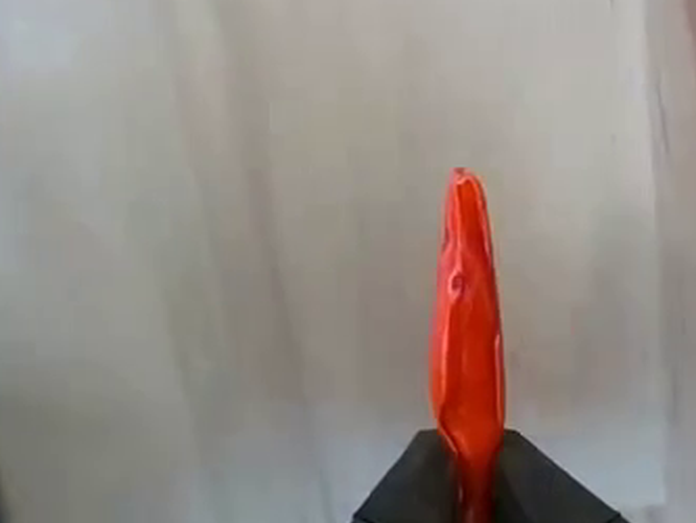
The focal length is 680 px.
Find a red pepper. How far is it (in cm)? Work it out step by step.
Location: (467, 356)
Edge pixels: (431, 371), (502, 371)
Apparent size = 502 - 431 = 71 px
Physical size ≈ 1.1 cm
Depth = focal length × physical size / apparent size = 680 × 1.1 / 71 = 10.5 cm
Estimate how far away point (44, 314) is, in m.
0.124
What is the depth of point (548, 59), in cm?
11.1
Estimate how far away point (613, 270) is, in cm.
11.8
